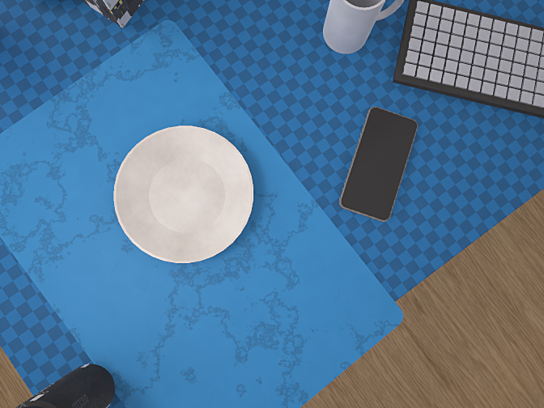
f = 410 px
Estimate how far from the lens the keyboard @ (503, 63) is. Tell me briefly.
Approximately 56.9 cm.
What distance separates the phone @ (378, 164) from the camera? Tell me briefly.
Somewhere near 56.1 cm.
Give me the direct distance from the phone @ (378, 164) to the keyboard @ (503, 63). Tell me briefly.
23.2 cm
please estimate depth for the plate @ (183, 194)
Tell me briefly.
Its depth is about 55.8 cm.
What's the z-distance of pixel (303, 378) from the camera? Tell me briefly.
Roughly 53.9 cm.
Let me check the distance from the plate @ (183, 194) to pixel (376, 133). Tell me briefly.
It's about 27.9 cm.
